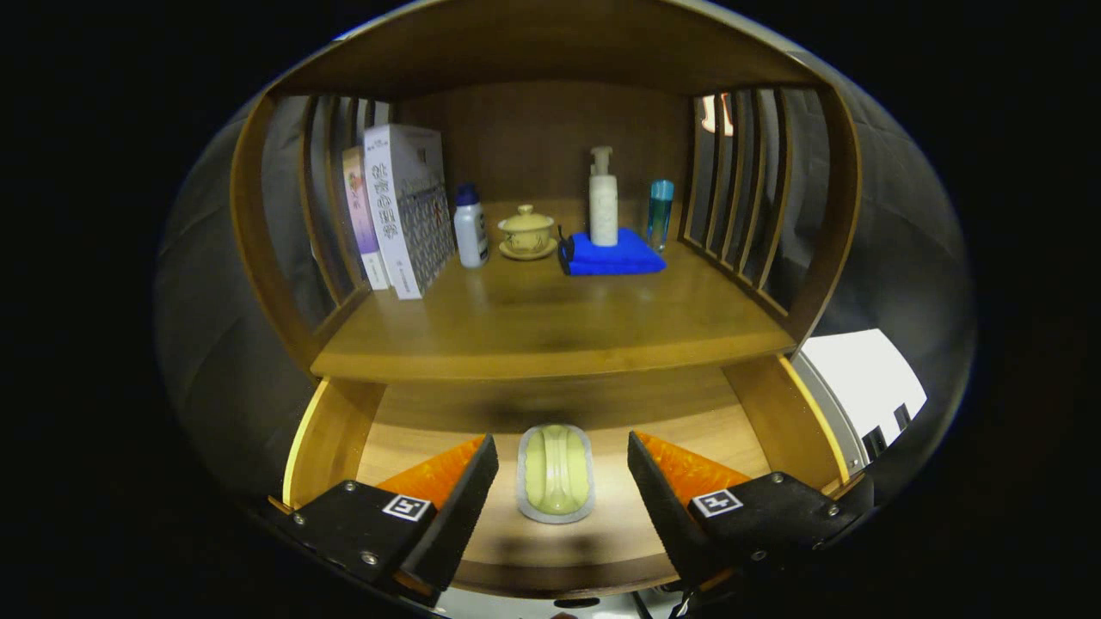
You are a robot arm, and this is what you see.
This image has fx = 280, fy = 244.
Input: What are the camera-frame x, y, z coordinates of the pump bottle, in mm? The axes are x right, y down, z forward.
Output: 66, -201, 371
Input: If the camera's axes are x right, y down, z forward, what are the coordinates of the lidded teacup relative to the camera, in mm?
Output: -42, -137, 356
